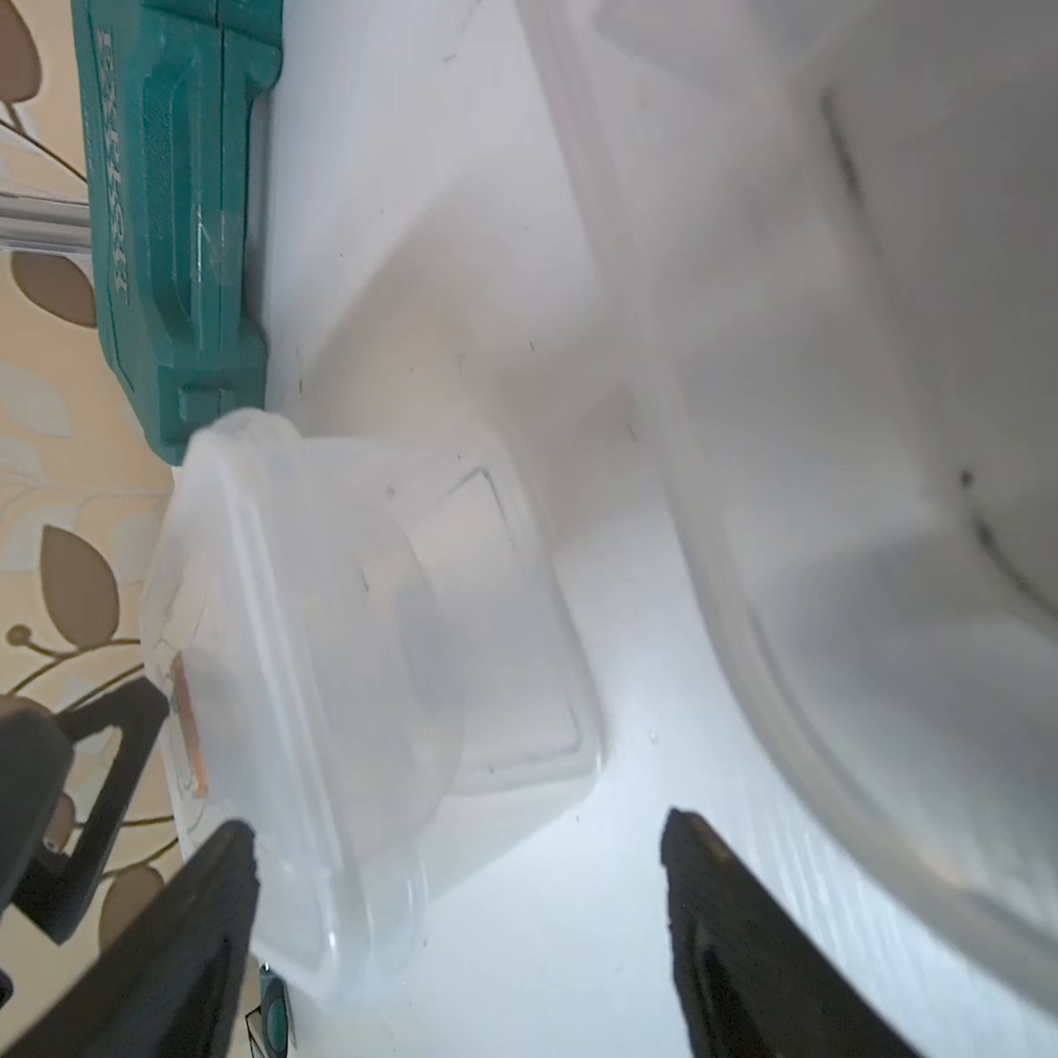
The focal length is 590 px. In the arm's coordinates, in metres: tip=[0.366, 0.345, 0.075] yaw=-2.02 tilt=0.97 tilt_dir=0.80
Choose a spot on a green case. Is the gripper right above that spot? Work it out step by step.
Green case: pixel (181, 63)
Going straight down, the gripper lands at: (686, 729)
Error right in the picture ≈ -0.222 m
Error up in the picture ≈ 0.192 m
Picture right, in the arm's axes = (cos(yaw), sin(yaw)) = (cos(-2.02), sin(-2.02)) = (-0.434, -0.901)
Picture up, in the arm's axes = (-sin(yaw), cos(yaw)) = (0.901, -0.434)
Move = error right × picture right + error up × picture up = -0.222 × (-0.434, -0.901) + 0.192 × (0.901, -0.434) = (0.269, 0.117) m
Goal = tip + move = (0.366, 0.345) + (0.269, 0.117) = (0.635, 0.462) m
Length of the move = √(0.269² + 0.117²) = 0.293 m
Lined up (within 0.02 m)? 0.293 ≥ 0.02, so no
